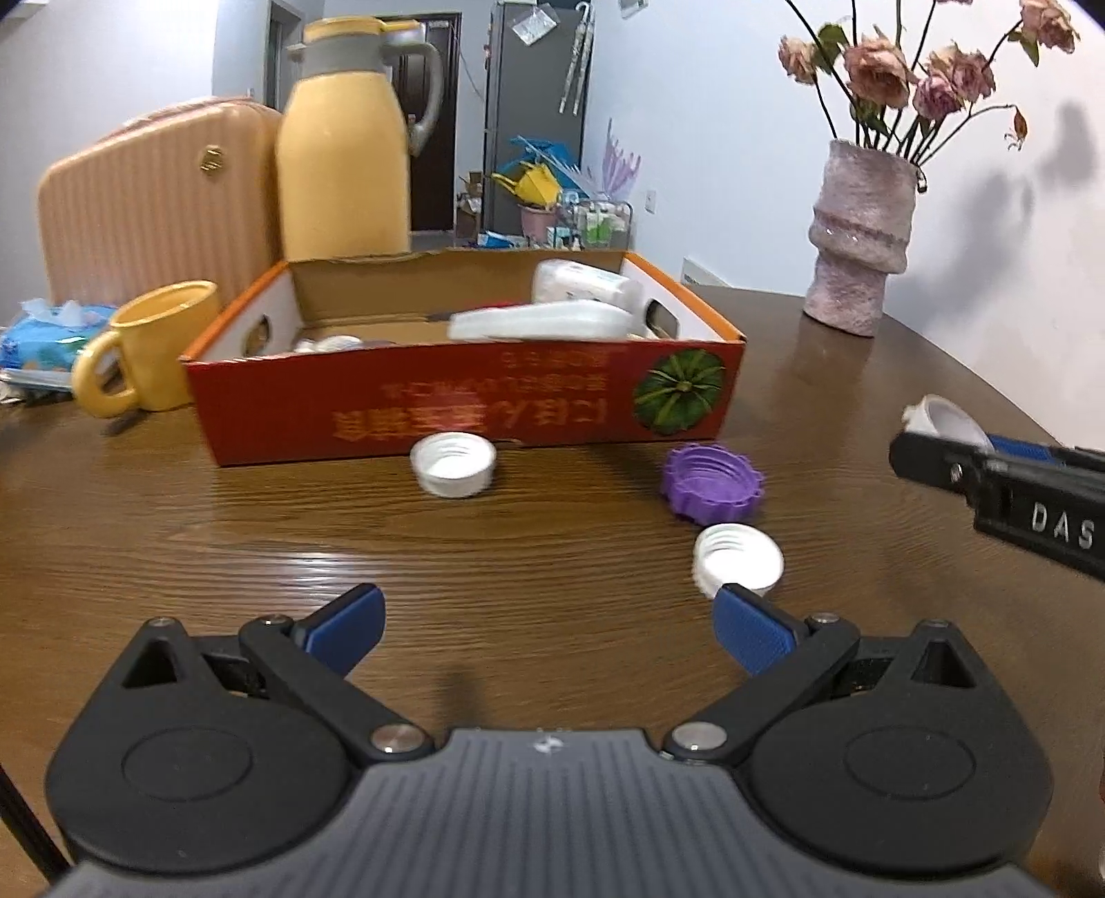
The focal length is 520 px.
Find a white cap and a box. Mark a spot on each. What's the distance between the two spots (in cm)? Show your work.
White cap: at (453, 465), depth ~ 26.7 cm
Box: at (470, 408), depth ~ 27.8 cm
Difference across the image ~ 3.2 cm
Depth difference = 27.8 - 26.7 = 1.1 cm
Distance = sqrt(difference across the image**2 + depth difference**2) = sqrt(3.2**2 + 1.1**2) = 3.4 cm
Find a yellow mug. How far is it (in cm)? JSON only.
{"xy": [149, 346], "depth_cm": 28.6}
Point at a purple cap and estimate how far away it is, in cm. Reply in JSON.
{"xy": [713, 482], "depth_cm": 26.2}
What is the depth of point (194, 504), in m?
0.24
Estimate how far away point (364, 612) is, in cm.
12.2
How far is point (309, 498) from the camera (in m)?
0.26
